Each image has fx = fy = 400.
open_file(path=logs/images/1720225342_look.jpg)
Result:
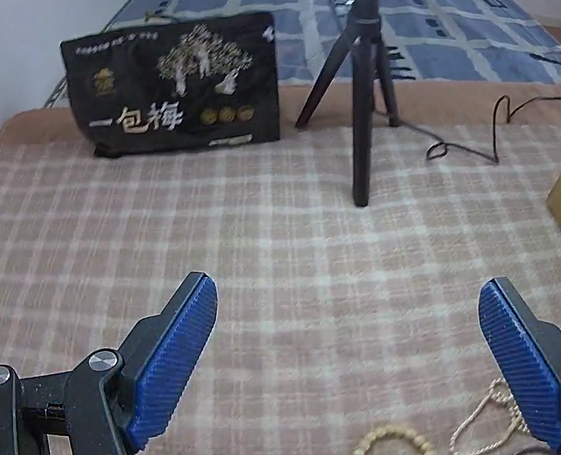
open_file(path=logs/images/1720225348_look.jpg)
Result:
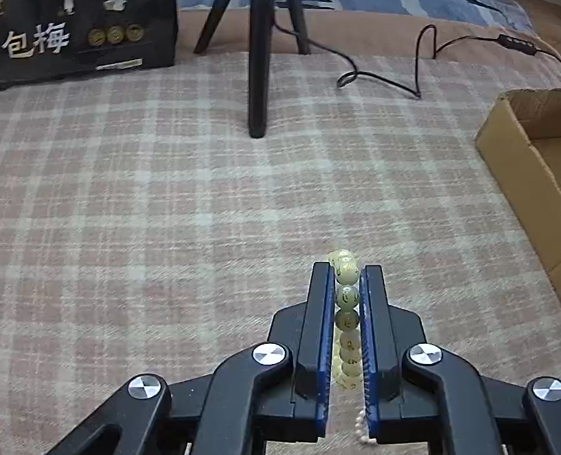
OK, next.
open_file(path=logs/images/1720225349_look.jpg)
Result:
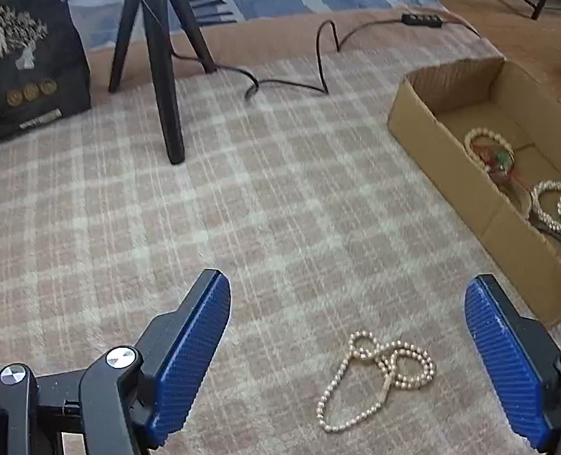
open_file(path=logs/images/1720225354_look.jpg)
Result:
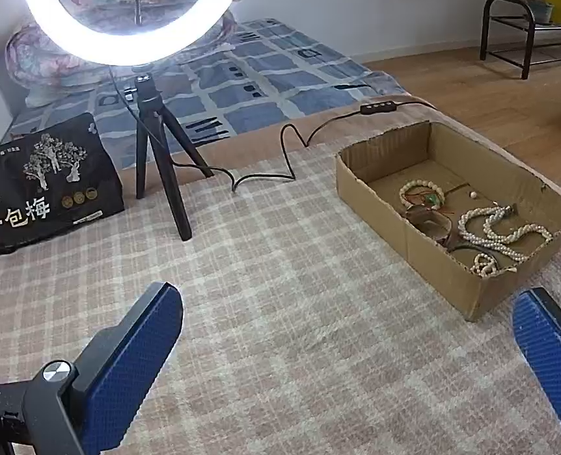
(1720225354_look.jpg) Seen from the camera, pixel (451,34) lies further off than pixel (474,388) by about 1615mm.
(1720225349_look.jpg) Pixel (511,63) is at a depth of 369mm.
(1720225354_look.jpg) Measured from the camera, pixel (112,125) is 826mm away.
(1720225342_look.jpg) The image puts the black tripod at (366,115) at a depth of 352mm.
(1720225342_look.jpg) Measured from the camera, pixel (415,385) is 273mm away.
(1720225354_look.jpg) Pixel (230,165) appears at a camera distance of 611mm.
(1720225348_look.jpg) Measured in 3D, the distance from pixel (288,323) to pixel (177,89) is 311mm.
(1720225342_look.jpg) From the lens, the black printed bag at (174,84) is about 390mm away.
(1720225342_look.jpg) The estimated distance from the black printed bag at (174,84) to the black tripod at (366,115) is 200mm.
